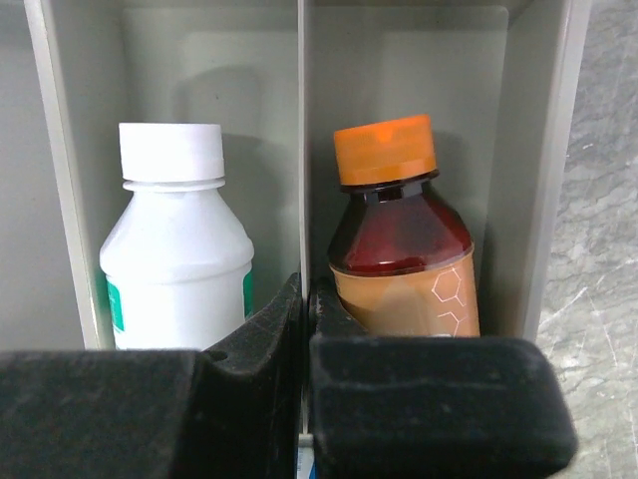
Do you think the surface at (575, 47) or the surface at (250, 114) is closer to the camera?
The surface at (575, 47).

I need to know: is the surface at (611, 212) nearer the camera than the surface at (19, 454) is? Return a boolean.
False

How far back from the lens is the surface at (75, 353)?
1.3 inches.

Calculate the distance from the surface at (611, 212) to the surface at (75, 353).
13.3 inches.

